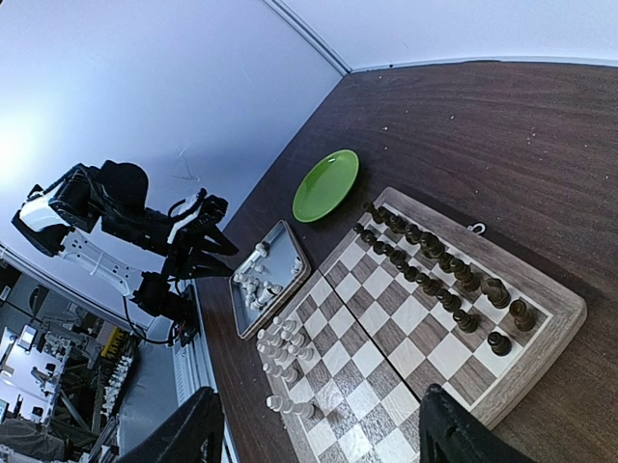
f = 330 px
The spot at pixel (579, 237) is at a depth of 22.2 cm.
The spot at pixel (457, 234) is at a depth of 30.1 cm.
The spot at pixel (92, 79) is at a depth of 64.1 cm.
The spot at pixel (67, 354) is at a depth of 298.6 cm.
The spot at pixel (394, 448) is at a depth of 22.5 cm.
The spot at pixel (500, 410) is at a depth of 18.5 cm.
